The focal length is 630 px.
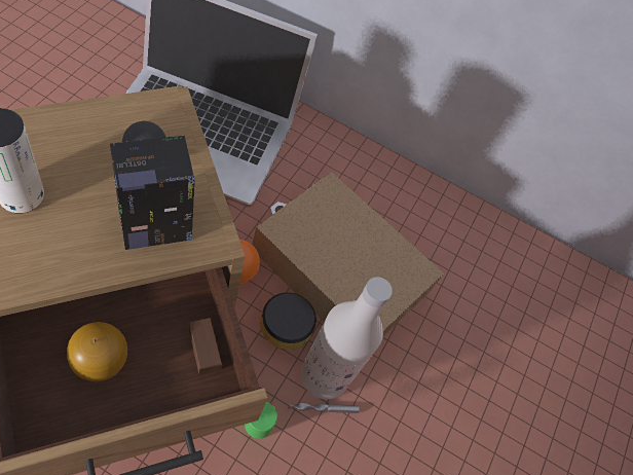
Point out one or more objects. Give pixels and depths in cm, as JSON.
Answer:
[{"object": "laptop", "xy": [228, 79], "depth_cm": 117.7}, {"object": "box", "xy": [154, 190], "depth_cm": 65.9}, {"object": "bottle", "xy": [345, 341], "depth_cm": 79.2}]

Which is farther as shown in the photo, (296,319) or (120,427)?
(296,319)

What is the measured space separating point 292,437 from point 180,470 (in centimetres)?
16.5

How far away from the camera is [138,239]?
73.2cm

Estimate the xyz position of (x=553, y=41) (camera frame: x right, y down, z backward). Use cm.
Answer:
(33.7, -27.9, -93.5)

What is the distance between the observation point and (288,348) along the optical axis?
3.204ft

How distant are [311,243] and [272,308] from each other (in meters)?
0.122

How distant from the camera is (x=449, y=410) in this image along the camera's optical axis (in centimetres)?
98.8

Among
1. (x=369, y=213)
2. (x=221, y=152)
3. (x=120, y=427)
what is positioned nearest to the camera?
(x=120, y=427)

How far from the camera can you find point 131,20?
1287mm

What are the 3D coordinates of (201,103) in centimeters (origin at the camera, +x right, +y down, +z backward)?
(-21.7, -25.4, -119.1)

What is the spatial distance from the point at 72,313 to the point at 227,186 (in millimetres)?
388

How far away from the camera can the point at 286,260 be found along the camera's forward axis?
3.266ft

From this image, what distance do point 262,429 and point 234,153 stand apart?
1.654 feet

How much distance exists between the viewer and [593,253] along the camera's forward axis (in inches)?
47.05

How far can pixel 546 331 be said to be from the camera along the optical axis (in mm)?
1095

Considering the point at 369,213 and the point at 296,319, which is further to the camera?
the point at 369,213

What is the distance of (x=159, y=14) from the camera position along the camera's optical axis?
3.685ft
